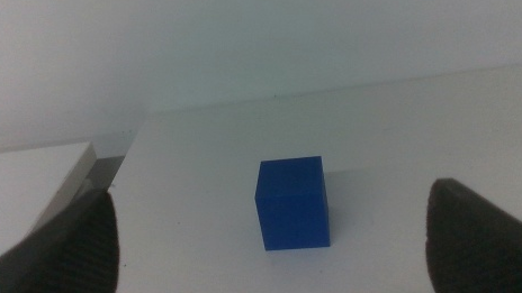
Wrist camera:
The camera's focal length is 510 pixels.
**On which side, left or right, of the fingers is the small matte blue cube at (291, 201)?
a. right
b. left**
a

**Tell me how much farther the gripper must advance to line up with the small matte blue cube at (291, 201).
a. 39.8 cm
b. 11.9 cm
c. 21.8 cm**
c

